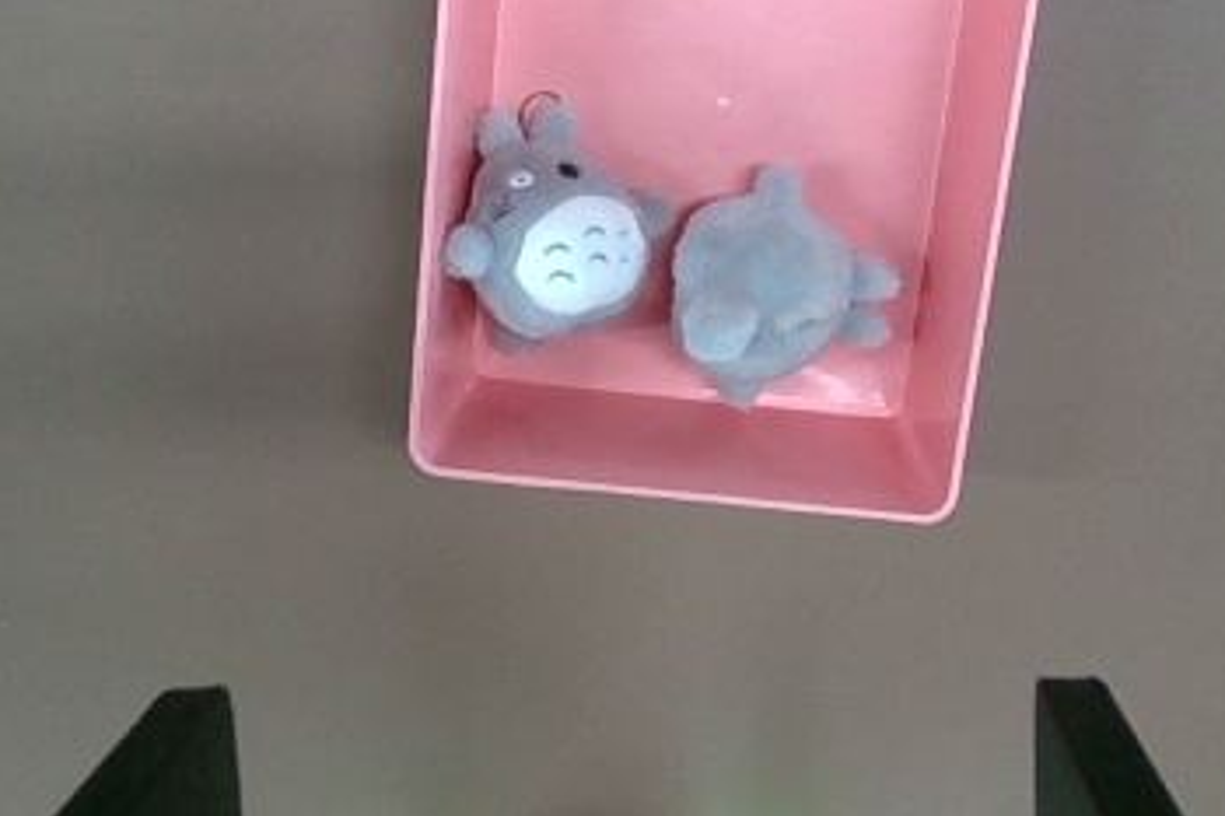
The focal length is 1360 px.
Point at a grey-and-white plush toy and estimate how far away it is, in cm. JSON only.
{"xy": [551, 243], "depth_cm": 59.6}
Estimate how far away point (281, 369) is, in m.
0.687
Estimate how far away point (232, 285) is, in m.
0.677
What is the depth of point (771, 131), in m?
0.662
